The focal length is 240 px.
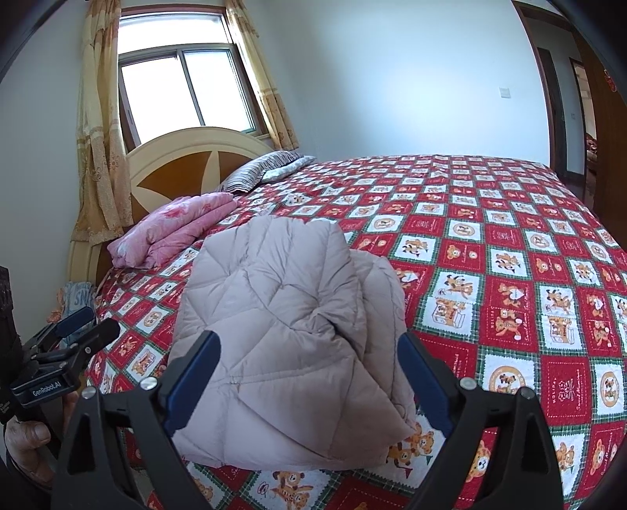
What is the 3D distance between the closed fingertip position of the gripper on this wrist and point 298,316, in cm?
8.8

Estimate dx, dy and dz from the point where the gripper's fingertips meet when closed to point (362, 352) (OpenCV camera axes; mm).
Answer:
(45, 32, 54)

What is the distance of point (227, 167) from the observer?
1.54 meters

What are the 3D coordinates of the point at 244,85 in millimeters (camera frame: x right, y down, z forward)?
(-545, -1602, 1618)

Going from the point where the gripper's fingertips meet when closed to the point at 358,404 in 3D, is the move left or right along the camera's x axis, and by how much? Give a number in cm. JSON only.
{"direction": "right", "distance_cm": 3.6}

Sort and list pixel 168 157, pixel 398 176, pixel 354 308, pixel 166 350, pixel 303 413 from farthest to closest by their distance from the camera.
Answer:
pixel 168 157
pixel 398 176
pixel 166 350
pixel 354 308
pixel 303 413

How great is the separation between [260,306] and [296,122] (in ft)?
8.23

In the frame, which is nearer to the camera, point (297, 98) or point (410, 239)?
point (410, 239)

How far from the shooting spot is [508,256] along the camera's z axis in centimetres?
33.7

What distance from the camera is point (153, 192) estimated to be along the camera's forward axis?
1.14 metres

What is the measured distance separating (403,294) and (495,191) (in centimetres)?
65.2

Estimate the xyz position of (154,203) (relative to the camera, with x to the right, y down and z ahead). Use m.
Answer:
(-0.883, -0.371, 1.159)

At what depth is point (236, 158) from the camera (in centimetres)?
158.9

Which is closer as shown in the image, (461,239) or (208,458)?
(208,458)

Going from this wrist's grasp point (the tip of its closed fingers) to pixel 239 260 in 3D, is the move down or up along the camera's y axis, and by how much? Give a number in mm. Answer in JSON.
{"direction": "up", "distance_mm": 46}

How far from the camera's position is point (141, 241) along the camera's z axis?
722 millimetres

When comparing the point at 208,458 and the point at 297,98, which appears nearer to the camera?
the point at 208,458

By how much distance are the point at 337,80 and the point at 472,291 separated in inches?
92.30

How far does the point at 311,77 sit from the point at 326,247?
2486 millimetres

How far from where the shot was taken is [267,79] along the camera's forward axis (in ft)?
5.10

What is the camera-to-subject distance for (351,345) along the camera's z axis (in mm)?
182

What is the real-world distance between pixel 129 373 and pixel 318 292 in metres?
0.40

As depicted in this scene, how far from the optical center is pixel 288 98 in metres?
2.05

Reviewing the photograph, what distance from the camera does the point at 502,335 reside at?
0.750 ft

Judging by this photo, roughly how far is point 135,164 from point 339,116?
1.88m

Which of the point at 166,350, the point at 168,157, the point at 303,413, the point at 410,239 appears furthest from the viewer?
the point at 168,157

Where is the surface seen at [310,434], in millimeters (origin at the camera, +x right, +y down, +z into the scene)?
(3, 121, 144)
